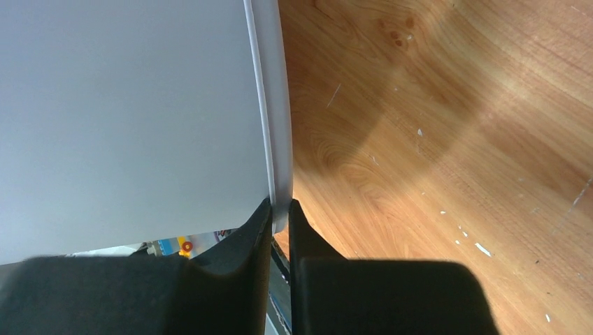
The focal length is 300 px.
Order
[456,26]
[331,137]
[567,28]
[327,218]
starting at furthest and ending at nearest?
[327,218], [331,137], [456,26], [567,28]

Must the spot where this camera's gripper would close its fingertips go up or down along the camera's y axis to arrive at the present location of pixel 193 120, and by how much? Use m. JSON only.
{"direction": "up", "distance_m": 0.039}

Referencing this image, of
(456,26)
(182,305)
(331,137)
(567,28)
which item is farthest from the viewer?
(331,137)

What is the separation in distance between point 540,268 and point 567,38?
9.9cm

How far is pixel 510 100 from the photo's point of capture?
129 millimetres

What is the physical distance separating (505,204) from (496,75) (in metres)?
0.06

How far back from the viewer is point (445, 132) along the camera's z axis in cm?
15.7

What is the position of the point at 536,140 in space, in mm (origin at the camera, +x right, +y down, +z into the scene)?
(102, -11, 126)

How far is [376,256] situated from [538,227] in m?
0.11

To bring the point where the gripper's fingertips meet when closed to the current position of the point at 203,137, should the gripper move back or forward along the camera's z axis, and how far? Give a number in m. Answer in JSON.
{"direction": "back", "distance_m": 0.020}

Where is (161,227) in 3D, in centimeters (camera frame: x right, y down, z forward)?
(-6.7, 3.1, 15.1)

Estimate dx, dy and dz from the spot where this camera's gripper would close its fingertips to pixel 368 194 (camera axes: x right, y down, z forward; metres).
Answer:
(0.060, 0.001, 0.067)

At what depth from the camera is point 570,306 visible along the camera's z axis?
0.13 m

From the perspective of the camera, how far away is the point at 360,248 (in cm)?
24.0

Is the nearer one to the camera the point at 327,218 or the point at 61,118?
the point at 61,118

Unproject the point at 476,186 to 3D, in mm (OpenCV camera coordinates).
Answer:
(93, 11, 152)

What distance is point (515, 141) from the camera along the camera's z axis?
0.13m

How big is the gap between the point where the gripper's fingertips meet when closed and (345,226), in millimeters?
114

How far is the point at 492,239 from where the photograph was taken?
0.15 meters

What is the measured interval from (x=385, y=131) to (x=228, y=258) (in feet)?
0.47

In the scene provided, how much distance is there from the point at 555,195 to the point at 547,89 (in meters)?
0.04

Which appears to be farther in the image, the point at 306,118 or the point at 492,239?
the point at 306,118

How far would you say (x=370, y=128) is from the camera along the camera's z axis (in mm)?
197

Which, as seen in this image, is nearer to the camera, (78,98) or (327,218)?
(78,98)

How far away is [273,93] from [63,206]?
11.4cm

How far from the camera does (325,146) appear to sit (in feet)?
0.79

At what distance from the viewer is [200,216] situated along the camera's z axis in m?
0.15
